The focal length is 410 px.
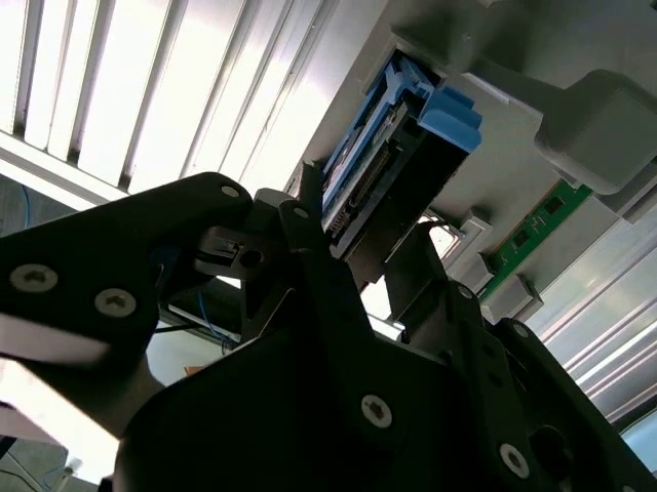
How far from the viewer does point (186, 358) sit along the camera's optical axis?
4.427 feet

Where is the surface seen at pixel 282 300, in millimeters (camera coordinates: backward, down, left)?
(-97, 14, 11)

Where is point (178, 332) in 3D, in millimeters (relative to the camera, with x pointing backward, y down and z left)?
(-1278, 282, 470)

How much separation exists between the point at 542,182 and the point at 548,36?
87 mm

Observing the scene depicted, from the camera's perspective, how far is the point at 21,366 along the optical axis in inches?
2.37

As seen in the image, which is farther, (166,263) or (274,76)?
(274,76)

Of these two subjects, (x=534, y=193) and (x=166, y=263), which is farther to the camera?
(x=534, y=193)

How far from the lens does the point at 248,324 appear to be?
0.357 feet

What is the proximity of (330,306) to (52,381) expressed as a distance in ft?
0.155

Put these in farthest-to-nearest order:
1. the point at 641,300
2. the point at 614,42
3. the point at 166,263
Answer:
the point at 641,300
the point at 614,42
the point at 166,263

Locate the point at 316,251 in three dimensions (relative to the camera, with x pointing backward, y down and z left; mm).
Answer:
(-98, 2, 2)

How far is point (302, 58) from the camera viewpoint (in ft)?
0.802

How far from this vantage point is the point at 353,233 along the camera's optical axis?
5.15 inches

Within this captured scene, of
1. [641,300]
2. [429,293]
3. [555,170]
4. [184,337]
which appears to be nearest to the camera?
[429,293]

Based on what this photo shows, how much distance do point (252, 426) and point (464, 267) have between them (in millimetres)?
260

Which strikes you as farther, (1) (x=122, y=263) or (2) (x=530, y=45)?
(2) (x=530, y=45)

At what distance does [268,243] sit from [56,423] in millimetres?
57

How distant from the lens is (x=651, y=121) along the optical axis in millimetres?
112

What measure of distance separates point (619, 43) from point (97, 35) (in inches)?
11.97

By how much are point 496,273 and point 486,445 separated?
0.755 feet

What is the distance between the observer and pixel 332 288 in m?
0.086

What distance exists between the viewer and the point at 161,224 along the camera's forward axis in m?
0.085

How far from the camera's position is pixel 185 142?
0.917 feet
